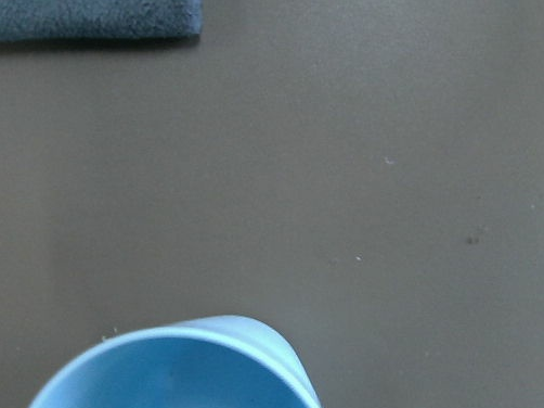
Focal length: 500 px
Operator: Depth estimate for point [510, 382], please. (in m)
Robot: 0.187
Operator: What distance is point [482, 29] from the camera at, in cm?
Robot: 19.7
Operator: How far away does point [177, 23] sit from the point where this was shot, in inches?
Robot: 7.7
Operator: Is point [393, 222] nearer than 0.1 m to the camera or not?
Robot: No.
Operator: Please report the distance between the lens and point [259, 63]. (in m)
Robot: 0.203
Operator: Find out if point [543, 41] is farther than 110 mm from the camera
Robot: Yes.
